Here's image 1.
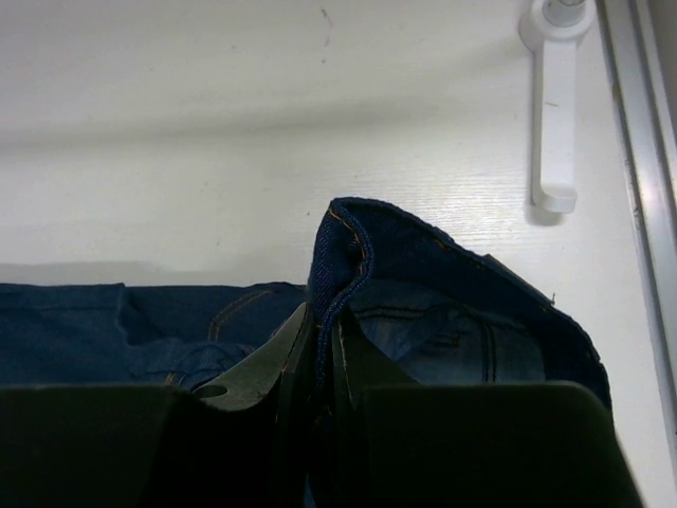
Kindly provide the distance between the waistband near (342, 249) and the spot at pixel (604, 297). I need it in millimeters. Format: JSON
{"result_mm": 308}
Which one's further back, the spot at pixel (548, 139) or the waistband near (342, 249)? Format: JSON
{"result": "spot at pixel (548, 139)"}
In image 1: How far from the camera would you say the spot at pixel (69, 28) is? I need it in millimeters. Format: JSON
{"result_mm": 430}
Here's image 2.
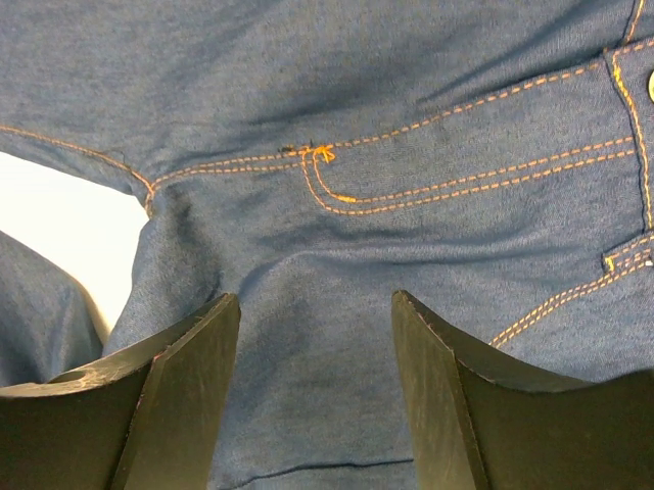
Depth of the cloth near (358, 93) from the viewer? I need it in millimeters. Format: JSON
{"result_mm": 220}
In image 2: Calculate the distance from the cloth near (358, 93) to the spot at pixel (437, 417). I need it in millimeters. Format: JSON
{"result_mm": 181}
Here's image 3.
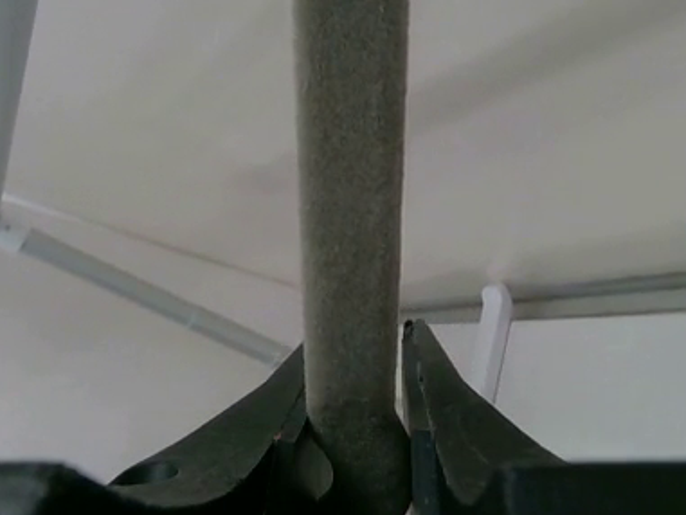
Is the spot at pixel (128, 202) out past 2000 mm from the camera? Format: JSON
{"result": false}
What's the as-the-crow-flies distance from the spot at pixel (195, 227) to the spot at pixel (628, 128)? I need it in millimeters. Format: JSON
{"result_mm": 579}
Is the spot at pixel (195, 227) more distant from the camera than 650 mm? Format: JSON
{"result": true}
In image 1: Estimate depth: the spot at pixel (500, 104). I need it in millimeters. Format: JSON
{"result_mm": 385}
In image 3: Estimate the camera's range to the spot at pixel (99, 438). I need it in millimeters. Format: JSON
{"result_mm": 944}
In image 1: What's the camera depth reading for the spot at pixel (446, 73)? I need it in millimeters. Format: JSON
{"result_mm": 393}
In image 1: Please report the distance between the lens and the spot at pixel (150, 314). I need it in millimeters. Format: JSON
{"result_mm": 363}
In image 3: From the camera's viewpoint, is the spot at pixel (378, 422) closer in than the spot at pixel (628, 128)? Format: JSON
{"result": true}
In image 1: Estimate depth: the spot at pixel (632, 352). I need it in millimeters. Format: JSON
{"result_mm": 343}
